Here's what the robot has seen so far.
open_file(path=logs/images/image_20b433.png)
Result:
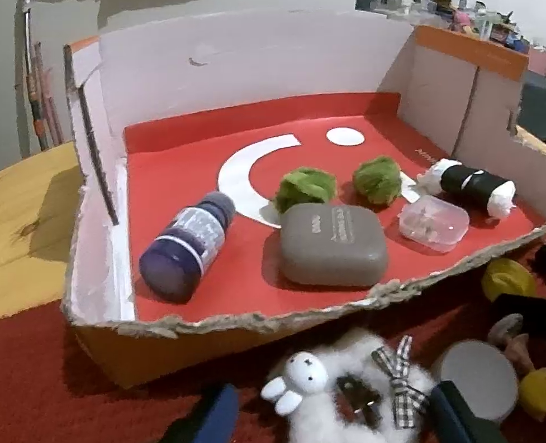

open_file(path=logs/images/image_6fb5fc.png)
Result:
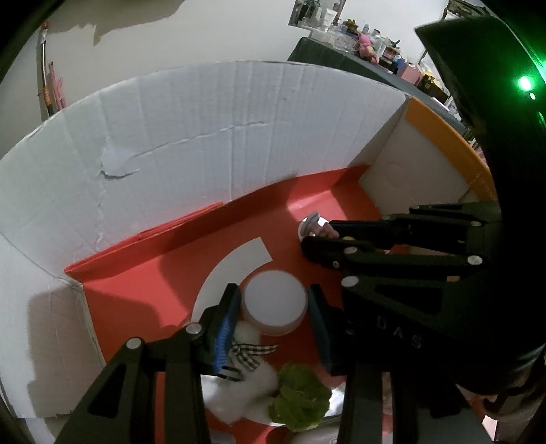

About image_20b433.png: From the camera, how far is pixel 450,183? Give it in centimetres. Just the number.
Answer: 20
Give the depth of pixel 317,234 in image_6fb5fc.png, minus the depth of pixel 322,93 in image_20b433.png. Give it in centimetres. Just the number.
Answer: -16
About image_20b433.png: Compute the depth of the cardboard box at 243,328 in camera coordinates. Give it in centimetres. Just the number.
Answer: 9
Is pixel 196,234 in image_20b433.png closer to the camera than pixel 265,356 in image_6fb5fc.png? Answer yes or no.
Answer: no
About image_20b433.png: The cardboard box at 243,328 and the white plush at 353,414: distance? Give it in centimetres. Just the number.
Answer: 5
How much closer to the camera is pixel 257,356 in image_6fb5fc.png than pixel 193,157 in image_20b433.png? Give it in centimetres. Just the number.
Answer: 16
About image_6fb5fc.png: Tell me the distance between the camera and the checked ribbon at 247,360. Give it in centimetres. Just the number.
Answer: 10
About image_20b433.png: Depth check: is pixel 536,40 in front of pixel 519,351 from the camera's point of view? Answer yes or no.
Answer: no
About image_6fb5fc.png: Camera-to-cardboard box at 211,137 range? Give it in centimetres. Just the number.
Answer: 9
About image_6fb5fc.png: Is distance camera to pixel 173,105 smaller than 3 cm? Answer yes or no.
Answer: no
